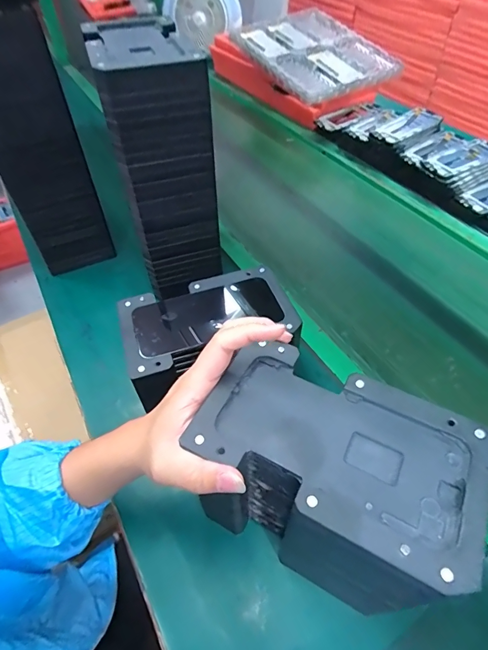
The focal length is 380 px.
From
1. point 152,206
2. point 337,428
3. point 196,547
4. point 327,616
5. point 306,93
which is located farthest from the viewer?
point 306,93

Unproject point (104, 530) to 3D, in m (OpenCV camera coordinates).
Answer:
(-0.240, 0.353, 0.645)

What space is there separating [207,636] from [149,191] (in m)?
0.464

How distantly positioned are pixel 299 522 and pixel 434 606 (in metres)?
0.220

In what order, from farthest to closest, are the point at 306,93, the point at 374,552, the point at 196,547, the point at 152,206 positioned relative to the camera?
the point at 306,93, the point at 152,206, the point at 196,547, the point at 374,552

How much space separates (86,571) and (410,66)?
2.353 meters

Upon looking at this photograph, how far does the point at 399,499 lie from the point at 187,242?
1.355ft

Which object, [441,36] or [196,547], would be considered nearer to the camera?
[196,547]

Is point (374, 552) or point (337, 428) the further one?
point (337, 428)

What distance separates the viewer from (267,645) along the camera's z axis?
13.13 inches

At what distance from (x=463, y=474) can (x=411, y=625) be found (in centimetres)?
19.6

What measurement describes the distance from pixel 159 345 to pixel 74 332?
262mm

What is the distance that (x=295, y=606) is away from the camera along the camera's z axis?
0.351 m

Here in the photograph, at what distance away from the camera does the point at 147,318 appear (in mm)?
418

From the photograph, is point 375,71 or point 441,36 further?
point 441,36

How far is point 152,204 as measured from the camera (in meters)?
0.469

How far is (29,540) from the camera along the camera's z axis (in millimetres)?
303

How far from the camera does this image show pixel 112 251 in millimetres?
665

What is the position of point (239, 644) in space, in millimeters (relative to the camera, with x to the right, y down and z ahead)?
(-4, 284, 333)

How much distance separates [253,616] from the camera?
0.344 m

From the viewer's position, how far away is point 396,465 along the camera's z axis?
0.248m

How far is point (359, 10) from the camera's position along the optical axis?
2.118 metres

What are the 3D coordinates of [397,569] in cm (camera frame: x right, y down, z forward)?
(8.5, 13.5, 20.7)
